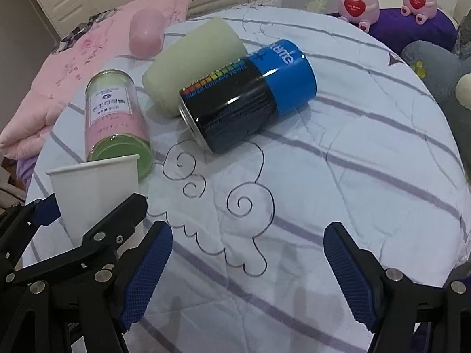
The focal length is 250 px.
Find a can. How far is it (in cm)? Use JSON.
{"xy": [234, 102], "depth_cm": 18.7}
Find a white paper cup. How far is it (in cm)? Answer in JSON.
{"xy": [88, 190], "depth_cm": 13.8}
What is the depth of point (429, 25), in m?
0.50
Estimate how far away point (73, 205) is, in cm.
13.5
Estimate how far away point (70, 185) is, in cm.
13.3
